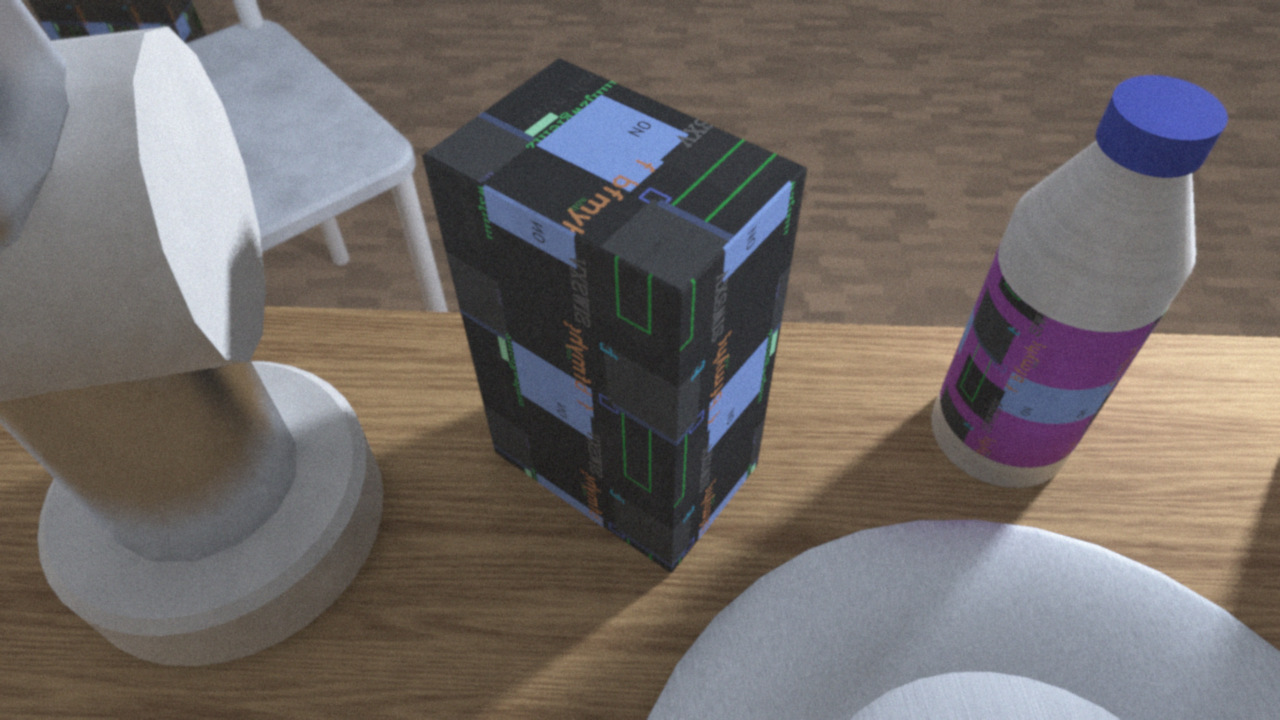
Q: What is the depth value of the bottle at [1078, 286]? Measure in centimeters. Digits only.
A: 27.8
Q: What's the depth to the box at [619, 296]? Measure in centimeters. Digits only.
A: 23.8
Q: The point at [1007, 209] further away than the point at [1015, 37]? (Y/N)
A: N.
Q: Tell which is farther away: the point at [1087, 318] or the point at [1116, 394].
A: point at [1116, 394]
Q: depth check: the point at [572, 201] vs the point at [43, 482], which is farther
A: point at [43, 482]
